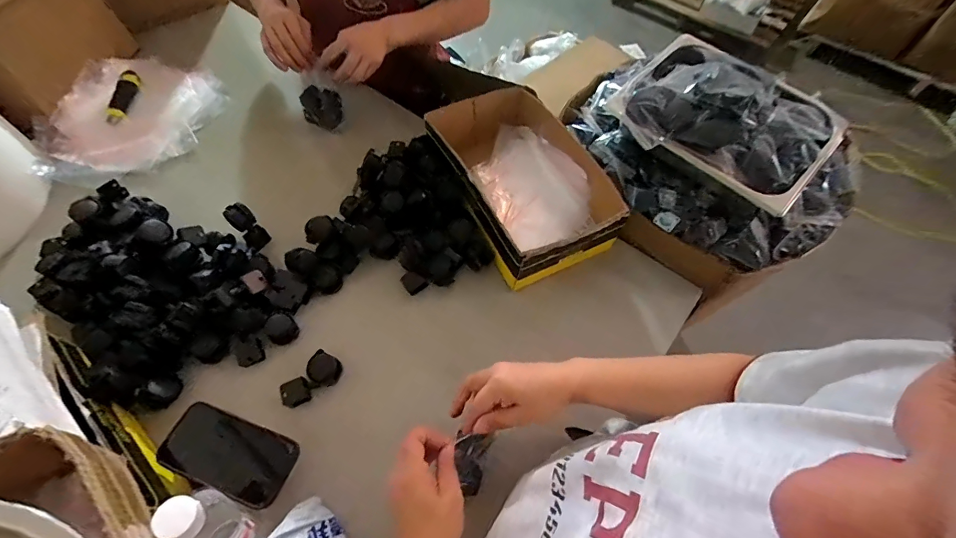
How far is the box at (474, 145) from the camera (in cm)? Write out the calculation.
Endpoints: (488, 92), (576, 264)
Physical size ≈ 35.8 cm
Size in the image = √((576 - 488)² + (264 - 92)²) = 193 px
Focal length ≈ 420 px
Depth = focal length × physical size / size in the image = 420 × 35.8 / 193 = 77.9 cm
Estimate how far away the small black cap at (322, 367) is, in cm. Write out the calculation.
Endpoints: (308, 360), (339, 379)
Physical size ≈ 5.3 cm
Size in the image = √((339 - 308)² + (379 - 360)²) = 36 px
Depth = focal length × physical size / size in the image = 420 × 5.3 / 36 = 61.8 cm
